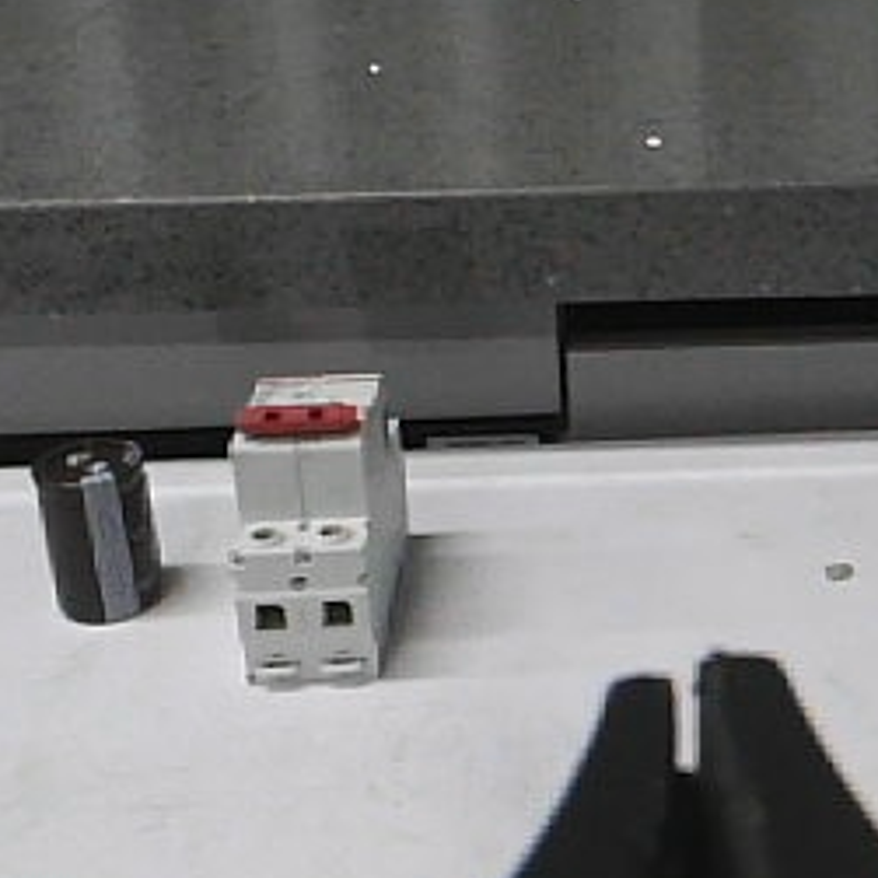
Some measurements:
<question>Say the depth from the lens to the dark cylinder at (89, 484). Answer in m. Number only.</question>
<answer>0.478</answer>
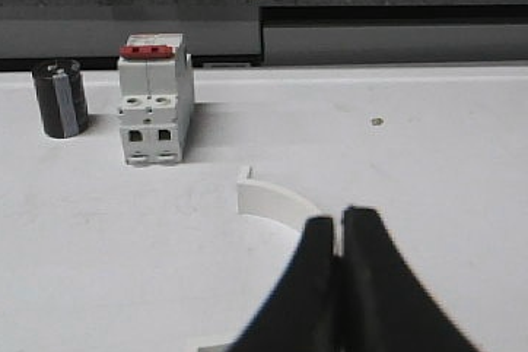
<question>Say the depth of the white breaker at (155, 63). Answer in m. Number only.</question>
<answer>0.436</answer>
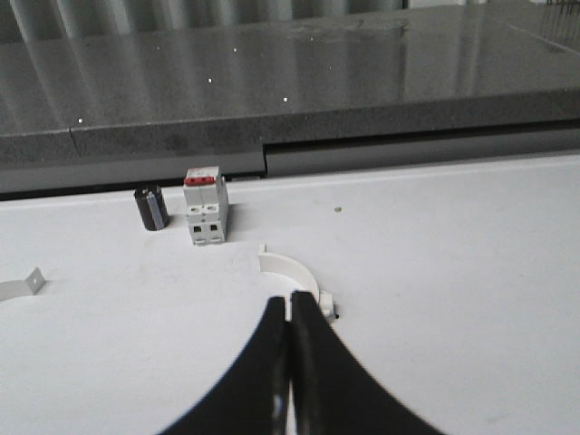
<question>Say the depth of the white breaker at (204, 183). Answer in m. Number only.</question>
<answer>0.458</answer>
